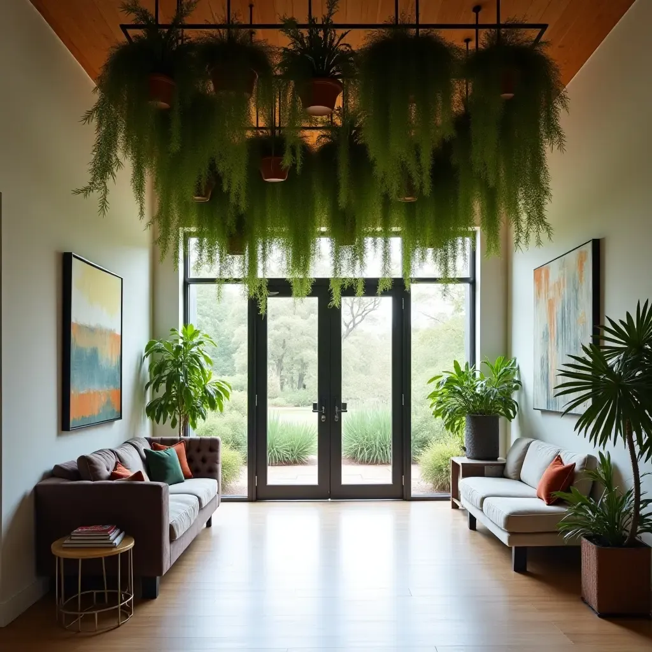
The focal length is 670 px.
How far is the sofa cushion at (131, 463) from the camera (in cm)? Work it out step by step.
Endpoints: (124, 443), (146, 480)
True size ≈ 35.1 cm
Size in the image = √((146 - 124)² + (480 - 443)²) = 43 px
Distance = focal length · true size / size in the image = 670 · 35.1 / 43 = 546.9 cm
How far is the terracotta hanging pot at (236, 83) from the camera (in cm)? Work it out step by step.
Endpoints: (211, 76), (256, 82)
True size ≈ 16.2 cm
Size in the image = √((256 - 211)² + (82 - 76)²) = 45 px
Distance = focal length · true size / size in the image = 670 · 16.2 / 45 = 241.2 cm
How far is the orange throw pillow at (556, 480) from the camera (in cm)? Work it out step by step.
Endpoints: (574, 463), (545, 504)
True size ≈ 36.3 cm
Size in the image = √((574 - 545)² + (504 - 463)²) = 50 px
Distance = focal length · true size / size in the image = 670 · 36.3 / 50 = 486.4 cm
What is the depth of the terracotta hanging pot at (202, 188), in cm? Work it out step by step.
Endpoints: (209, 174), (200, 202)
True size ≈ 11.9 cm
Size in the image = √((209 - 200)² + (202 - 174)²) = 29 px
Distance = focal length · true size / size in the image = 670 · 11.9 / 29 = 274.9 cm
